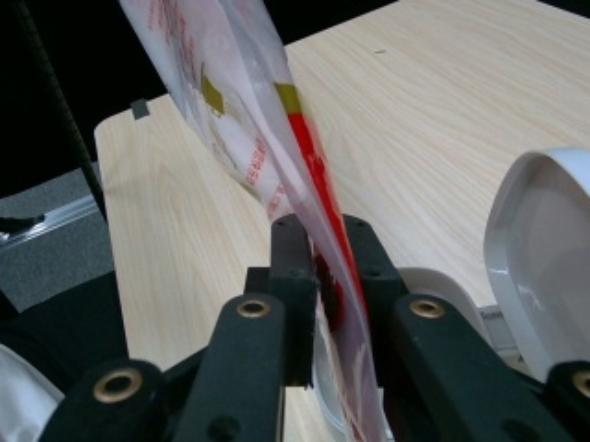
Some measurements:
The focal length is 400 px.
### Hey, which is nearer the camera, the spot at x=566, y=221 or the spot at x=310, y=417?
The spot at x=566, y=221

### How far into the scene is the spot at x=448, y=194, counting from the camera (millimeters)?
347 millimetres

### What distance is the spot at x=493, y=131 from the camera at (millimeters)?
386 millimetres

